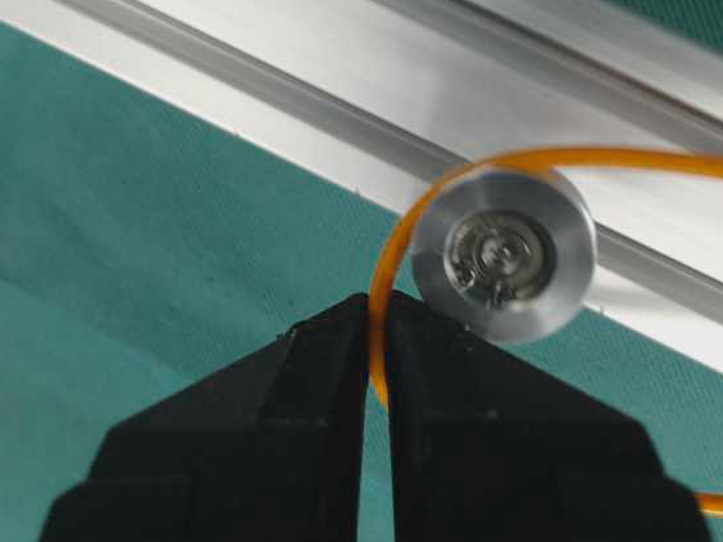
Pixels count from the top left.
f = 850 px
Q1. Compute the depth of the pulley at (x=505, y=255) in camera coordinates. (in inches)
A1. 6.1in

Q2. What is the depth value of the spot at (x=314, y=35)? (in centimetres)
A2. 19.5cm

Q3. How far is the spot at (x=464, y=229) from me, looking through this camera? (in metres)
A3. 0.156m

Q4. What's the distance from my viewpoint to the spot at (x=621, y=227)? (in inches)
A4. 7.8in

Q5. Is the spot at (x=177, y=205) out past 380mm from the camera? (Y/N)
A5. N

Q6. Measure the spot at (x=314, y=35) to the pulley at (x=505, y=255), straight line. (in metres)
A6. 0.074m

